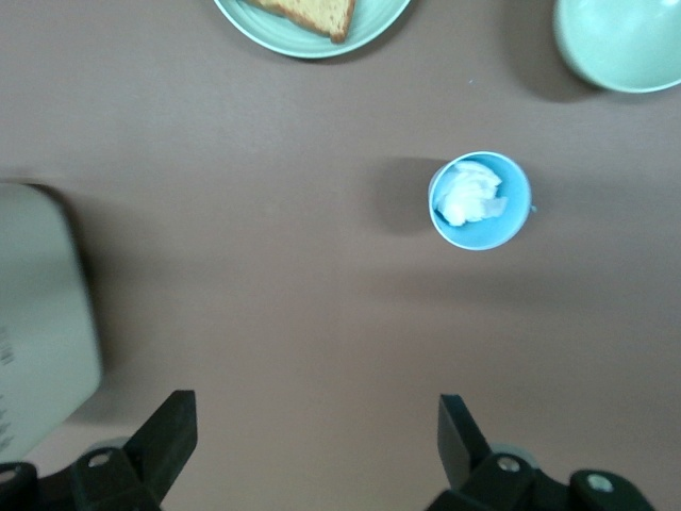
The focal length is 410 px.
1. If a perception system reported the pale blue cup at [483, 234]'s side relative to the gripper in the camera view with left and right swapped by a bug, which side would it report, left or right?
Left
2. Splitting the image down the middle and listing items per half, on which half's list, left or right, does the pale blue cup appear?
Right
